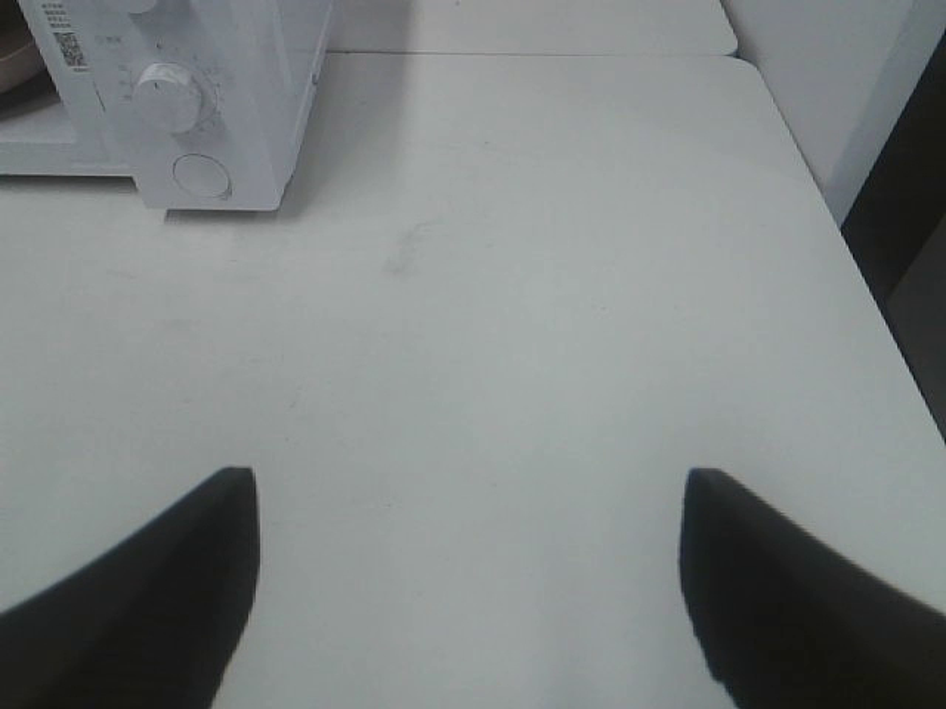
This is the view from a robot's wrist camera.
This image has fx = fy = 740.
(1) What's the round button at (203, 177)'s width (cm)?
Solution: 3.6
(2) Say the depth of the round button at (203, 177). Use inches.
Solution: 19.5
